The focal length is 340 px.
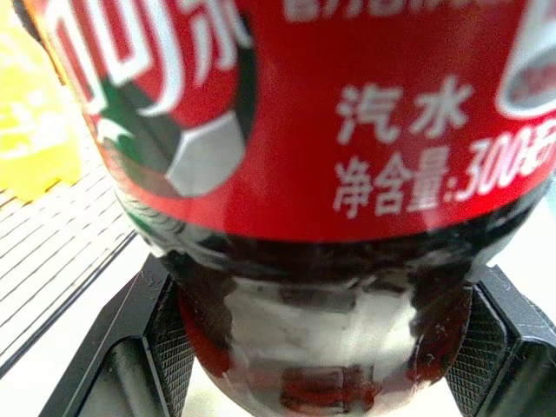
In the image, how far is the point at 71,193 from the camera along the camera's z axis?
219mm

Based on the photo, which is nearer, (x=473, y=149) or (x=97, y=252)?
(x=473, y=149)

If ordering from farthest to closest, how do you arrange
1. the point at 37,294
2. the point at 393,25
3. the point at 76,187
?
the point at 76,187
the point at 37,294
the point at 393,25

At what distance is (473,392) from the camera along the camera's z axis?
6.7 cm

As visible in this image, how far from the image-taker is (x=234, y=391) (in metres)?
0.07

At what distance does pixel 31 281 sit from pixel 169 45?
18.4 centimetres

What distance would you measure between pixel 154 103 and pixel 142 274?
0.04 m

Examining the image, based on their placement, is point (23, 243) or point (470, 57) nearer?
point (470, 57)

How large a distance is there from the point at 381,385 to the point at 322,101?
54 mm

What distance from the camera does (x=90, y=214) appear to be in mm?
206

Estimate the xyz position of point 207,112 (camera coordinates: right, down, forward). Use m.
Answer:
(-0.008, -0.011, 0.039)

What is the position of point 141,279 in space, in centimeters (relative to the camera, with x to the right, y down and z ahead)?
(-2.7, 1.4, 6.7)

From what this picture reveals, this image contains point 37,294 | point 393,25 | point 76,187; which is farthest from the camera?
point 76,187

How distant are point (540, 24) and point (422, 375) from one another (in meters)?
0.06

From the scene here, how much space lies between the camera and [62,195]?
0.22m

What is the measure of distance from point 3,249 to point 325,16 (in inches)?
8.71

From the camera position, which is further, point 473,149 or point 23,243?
point 23,243

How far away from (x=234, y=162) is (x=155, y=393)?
1.96 inches

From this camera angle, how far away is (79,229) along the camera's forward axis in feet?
0.65

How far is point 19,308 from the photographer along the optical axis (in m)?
0.16

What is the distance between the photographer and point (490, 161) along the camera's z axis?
1.69 inches

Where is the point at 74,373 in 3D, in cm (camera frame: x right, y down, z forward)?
(-3.3, 2.6, 5.4)

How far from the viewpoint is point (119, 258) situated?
0.602ft
